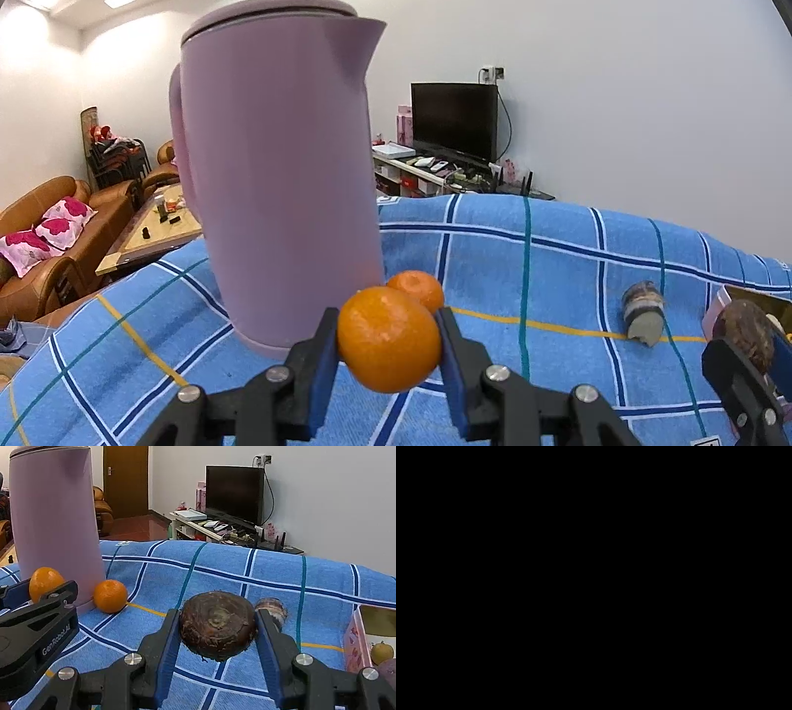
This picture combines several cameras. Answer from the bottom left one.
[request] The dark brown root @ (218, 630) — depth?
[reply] Roughly 9.9 cm from the viewpoint.
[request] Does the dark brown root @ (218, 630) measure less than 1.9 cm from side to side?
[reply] Nope.
